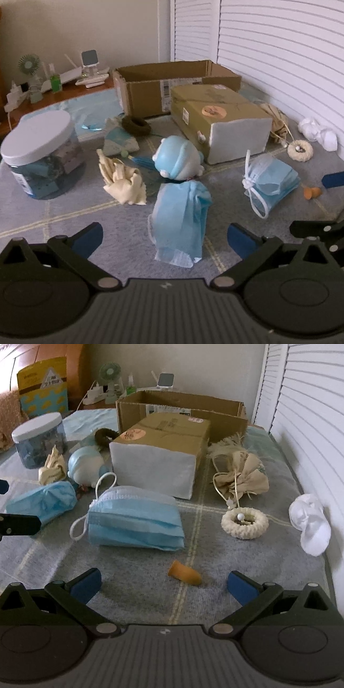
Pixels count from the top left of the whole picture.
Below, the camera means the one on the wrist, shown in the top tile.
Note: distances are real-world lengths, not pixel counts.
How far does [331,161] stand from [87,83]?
79.0 centimetres

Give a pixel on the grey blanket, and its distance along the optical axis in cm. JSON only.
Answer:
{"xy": [62, 219], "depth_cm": 18.0}

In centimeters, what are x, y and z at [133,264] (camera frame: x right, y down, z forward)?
(-3.1, 7.7, 15.0)

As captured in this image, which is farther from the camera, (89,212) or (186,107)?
(186,107)

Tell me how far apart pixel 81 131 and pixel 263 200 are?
290mm

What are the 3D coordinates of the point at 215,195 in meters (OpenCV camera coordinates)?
(0.046, 0.024, 0.205)

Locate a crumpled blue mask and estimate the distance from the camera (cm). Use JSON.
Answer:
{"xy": [180, 219], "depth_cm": 14.2}

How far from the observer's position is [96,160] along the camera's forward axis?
249mm

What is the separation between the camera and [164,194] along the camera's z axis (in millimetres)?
177

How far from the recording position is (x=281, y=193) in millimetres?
181

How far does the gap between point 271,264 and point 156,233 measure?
3.37 inches

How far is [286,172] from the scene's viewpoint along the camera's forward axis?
18.7cm

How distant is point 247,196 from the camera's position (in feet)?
0.66

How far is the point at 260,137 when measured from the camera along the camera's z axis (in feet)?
0.78

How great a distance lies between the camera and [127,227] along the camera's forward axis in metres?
0.18

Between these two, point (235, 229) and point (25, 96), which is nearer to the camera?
point (235, 229)

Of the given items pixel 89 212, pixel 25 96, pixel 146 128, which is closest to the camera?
pixel 89 212

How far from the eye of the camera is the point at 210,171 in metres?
0.23
